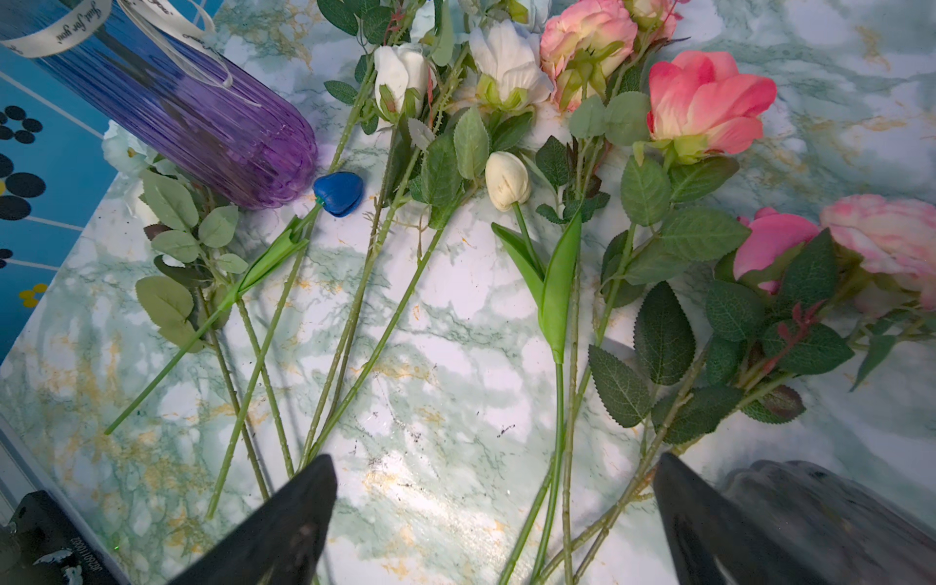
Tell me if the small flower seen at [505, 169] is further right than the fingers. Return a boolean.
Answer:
true
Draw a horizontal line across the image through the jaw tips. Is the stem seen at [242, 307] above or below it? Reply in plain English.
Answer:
In the image, the stem seen at [242, 307] is above the jaw tips.
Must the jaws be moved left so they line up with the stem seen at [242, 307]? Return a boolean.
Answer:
true
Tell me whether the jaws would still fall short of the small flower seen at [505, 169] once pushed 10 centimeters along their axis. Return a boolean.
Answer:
true
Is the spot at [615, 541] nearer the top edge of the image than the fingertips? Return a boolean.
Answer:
False.
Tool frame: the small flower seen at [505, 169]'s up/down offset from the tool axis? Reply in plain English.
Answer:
Estimate: 4.9 centimeters up.
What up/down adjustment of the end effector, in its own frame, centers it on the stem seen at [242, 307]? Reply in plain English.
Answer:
It's 6.1 centimeters down in the gripper's frame.
